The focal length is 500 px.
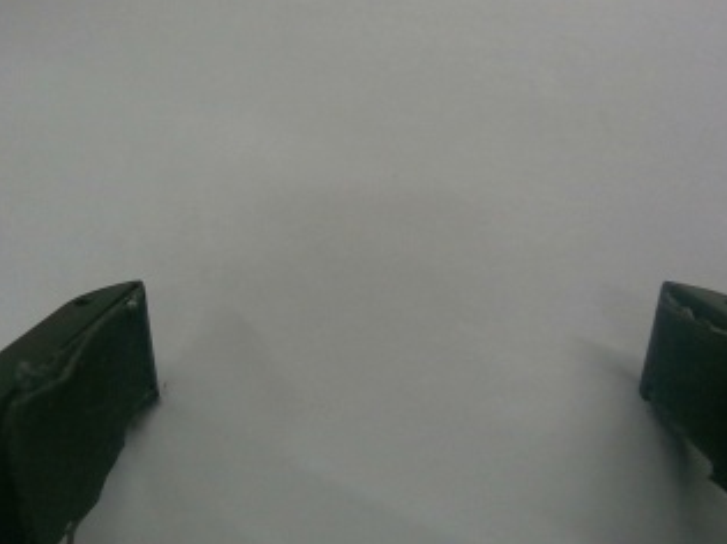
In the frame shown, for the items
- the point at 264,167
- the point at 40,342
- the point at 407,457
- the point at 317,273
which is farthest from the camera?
the point at 264,167

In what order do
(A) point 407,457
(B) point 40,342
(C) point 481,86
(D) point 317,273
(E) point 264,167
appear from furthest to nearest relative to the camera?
(C) point 481,86
(E) point 264,167
(D) point 317,273
(A) point 407,457
(B) point 40,342

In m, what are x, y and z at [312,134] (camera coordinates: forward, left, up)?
(0.142, 0.014, 0.039)

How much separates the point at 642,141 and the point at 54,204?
0.527ft

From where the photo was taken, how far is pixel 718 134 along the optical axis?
0.476 ft

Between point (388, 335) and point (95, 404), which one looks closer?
point (95, 404)

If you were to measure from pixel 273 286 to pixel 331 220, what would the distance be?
0.02m

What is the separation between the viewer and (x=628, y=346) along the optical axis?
4.13 inches

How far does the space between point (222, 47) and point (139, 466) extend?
13.8 cm

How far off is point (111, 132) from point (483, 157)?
0.11 m

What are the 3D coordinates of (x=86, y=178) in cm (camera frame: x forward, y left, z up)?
(13.2, 7.4, 2.5)

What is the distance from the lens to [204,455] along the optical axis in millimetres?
91

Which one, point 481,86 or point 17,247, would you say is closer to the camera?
point 17,247

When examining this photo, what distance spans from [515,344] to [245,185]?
77 millimetres

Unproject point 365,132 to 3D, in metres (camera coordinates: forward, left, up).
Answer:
(0.143, -0.001, 0.040)

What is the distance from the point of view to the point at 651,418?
0.10 metres

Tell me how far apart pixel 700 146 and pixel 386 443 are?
123 millimetres

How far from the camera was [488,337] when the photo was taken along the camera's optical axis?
0.346ft

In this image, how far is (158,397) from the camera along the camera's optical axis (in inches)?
3.82

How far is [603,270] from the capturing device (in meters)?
0.12

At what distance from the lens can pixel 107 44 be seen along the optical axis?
0.17 metres

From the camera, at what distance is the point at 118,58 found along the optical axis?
6.49 inches
